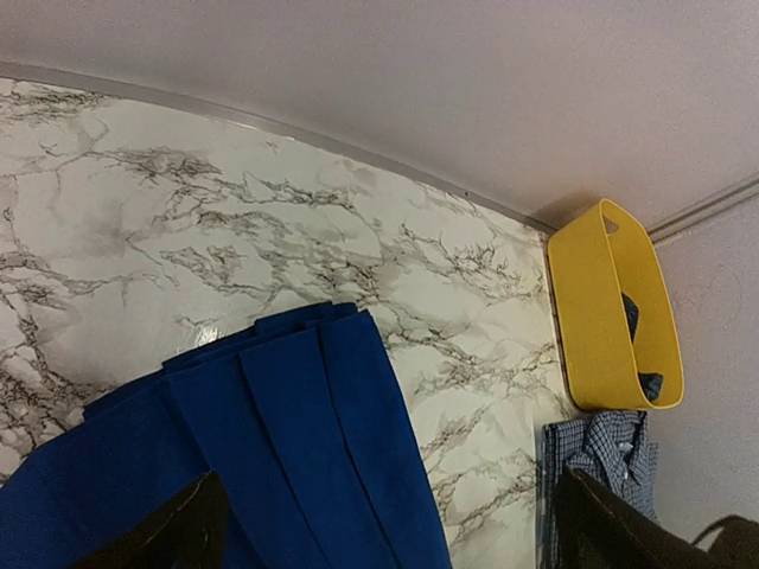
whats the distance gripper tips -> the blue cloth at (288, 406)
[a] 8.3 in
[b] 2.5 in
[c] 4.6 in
[a] 8.3 in
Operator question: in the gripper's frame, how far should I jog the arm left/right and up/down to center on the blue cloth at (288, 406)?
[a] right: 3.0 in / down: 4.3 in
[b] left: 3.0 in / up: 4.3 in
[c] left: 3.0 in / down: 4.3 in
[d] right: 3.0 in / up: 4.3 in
[c] left: 3.0 in / down: 4.3 in
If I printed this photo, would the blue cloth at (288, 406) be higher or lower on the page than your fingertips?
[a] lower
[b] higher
[b] higher
